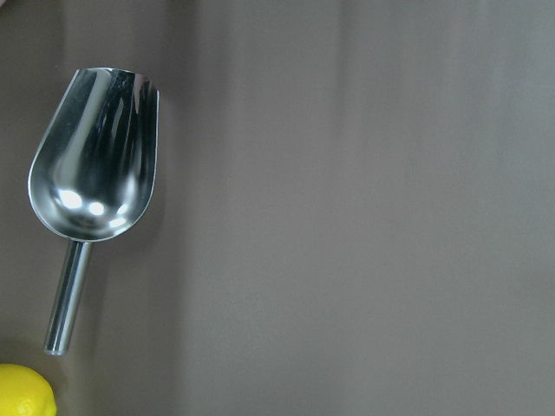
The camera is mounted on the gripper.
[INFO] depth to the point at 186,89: 351 mm
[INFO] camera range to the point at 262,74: 351 mm
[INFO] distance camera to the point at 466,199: 370 mm
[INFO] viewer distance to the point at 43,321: 372 mm
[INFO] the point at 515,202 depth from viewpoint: 372 mm
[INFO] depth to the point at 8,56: 343 mm
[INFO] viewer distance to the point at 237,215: 366 mm
